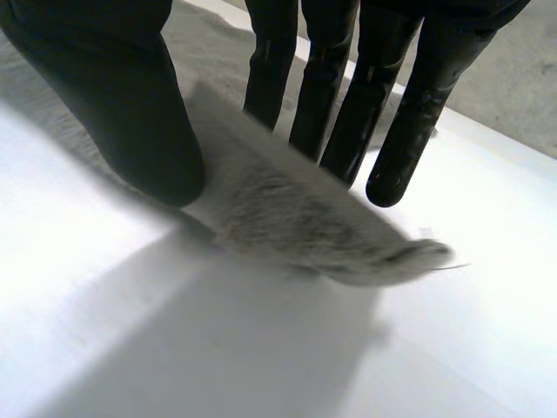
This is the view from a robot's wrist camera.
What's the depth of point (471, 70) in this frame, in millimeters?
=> 540 mm
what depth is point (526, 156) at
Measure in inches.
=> 18.9 in
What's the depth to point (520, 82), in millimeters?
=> 517 mm
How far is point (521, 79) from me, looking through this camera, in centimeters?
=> 51.5 cm
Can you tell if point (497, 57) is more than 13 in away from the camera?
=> Yes
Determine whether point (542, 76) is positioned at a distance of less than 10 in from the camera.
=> No
